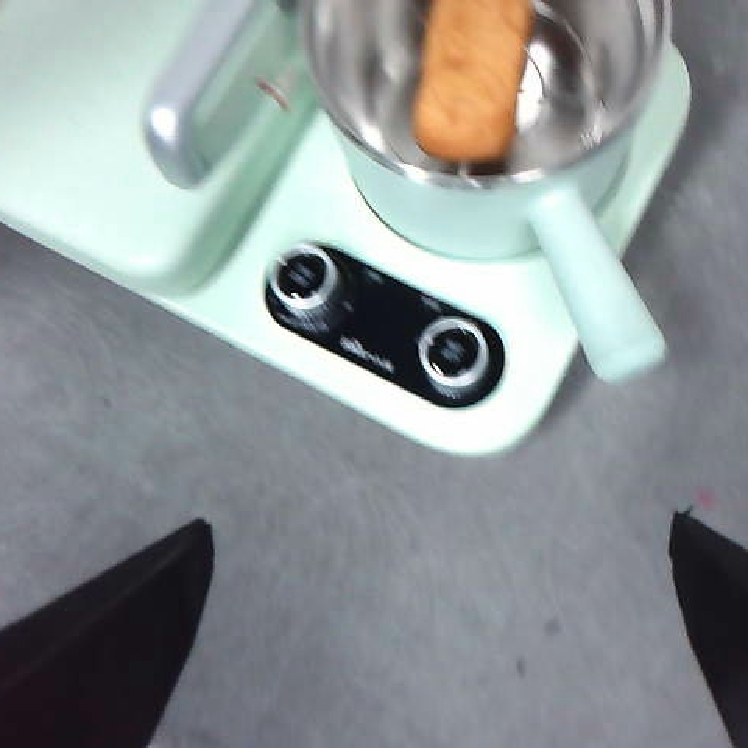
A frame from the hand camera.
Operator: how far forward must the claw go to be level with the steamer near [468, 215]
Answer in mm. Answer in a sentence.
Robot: Projected onto the approach axis, the distance from the fingertips to the steamer near [468, 215] comes to 211 mm.
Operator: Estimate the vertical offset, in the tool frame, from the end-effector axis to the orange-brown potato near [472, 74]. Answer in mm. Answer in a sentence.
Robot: The up/down offset of the orange-brown potato near [472, 74] from the tool axis, in the gripper's frame, is 82 mm up.
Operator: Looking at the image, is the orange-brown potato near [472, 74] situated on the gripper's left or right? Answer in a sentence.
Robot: The side of the gripper that the orange-brown potato near [472, 74] is on is the right.
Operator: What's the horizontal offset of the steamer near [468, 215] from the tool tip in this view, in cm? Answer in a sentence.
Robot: The sideways correction needed to align the end effector with the steamer near [468, 215] is 1.2 cm right.
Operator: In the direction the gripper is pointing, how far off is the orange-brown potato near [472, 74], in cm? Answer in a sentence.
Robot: To be level with the orange-brown potato near [472, 74], the gripper must still advance 21.9 cm.
